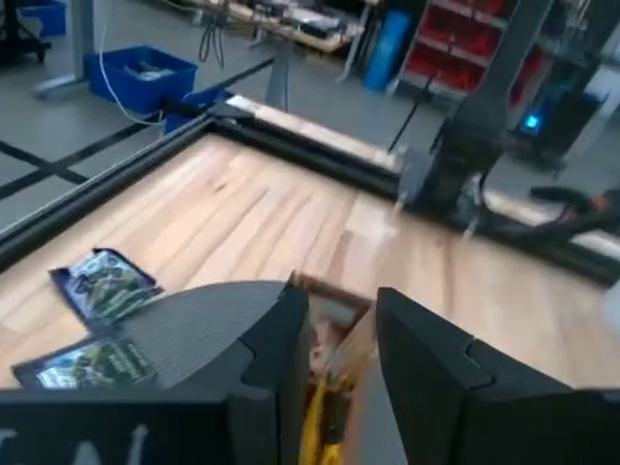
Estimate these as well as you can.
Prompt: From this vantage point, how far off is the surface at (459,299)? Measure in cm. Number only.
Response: 48.6

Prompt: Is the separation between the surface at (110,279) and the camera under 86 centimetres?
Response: Yes.

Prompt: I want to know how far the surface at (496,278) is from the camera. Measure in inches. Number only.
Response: 21.3

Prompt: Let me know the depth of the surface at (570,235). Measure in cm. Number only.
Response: 58.0

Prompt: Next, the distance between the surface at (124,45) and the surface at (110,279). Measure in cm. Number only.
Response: 311.8

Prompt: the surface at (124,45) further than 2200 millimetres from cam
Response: Yes.

